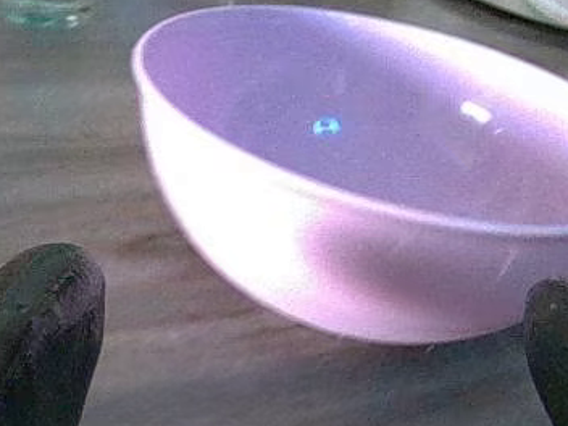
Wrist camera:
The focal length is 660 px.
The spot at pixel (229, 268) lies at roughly 15.7 centimeters from the camera.
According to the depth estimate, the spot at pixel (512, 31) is 57.8 centimeters from the camera.
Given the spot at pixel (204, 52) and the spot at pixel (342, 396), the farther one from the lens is the spot at pixel (204, 52).
